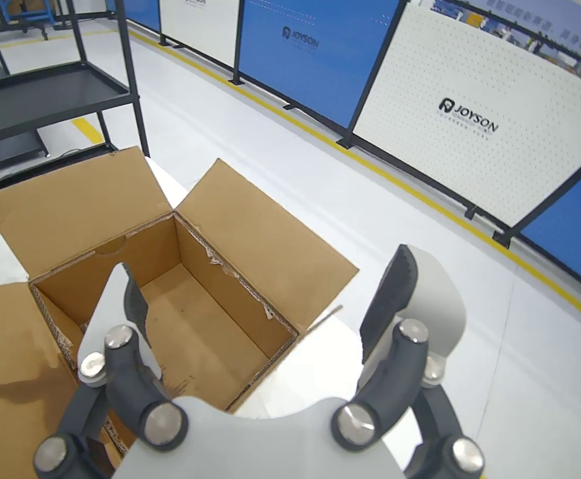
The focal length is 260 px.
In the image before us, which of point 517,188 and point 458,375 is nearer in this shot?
point 458,375

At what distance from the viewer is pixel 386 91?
6.287 feet

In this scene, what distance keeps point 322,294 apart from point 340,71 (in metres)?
2.099

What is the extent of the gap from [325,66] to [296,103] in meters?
0.413

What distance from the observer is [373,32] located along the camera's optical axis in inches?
66.97

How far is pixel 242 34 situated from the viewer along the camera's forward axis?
222.7 cm

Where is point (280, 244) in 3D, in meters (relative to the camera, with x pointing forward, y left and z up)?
(0.397, 0.017, -0.014)

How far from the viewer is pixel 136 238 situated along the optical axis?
41.5 cm

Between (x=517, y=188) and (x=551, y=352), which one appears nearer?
(x=551, y=352)

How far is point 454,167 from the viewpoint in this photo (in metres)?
1.956

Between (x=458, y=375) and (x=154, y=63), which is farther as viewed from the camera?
(x=154, y=63)

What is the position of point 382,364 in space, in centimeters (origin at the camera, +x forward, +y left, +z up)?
(6.9, -2.4, -3.4)

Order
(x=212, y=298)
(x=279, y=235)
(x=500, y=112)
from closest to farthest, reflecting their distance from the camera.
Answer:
(x=279, y=235)
(x=212, y=298)
(x=500, y=112)

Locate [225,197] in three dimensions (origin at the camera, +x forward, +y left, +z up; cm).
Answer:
(43.6, 11.4, 6.5)

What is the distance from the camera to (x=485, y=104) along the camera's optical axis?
166.5 cm

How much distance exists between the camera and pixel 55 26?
2.810 meters

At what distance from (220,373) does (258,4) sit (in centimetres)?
268.4

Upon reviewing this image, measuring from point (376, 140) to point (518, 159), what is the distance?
37.84 inches

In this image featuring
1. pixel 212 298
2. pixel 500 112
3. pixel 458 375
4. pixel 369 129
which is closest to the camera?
pixel 212 298

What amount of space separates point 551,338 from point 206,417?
2205mm

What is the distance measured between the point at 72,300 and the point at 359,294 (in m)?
1.211

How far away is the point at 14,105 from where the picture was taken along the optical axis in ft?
2.065

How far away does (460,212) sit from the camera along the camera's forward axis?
2.084 m
